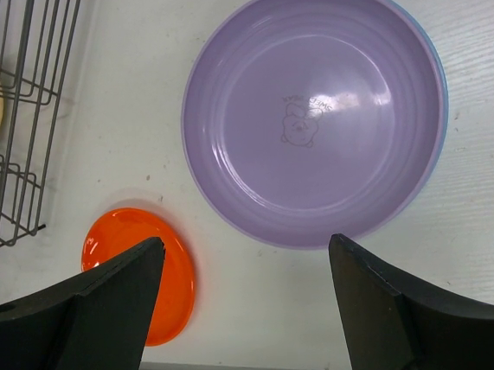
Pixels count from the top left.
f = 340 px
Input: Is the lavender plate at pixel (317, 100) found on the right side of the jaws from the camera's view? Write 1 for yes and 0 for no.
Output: 1
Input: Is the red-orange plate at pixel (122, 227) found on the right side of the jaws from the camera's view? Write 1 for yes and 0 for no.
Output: 0
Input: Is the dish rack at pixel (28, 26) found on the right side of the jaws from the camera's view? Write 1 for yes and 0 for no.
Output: 0
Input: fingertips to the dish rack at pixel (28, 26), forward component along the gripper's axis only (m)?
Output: 0.301
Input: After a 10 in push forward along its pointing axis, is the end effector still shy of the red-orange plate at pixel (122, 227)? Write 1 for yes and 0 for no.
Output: 0
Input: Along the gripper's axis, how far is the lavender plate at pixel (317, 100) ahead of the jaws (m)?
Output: 0.147
